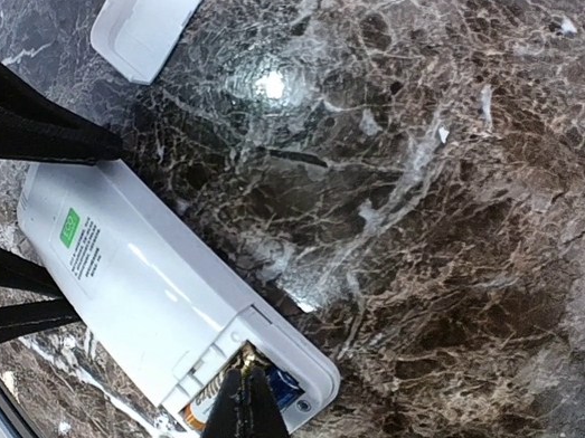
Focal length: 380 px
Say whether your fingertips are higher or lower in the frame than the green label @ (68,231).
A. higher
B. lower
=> B. lower
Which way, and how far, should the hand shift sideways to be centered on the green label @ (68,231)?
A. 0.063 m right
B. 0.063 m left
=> B. 0.063 m left
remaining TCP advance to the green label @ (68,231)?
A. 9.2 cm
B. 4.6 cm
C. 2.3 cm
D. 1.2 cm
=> B. 4.6 cm
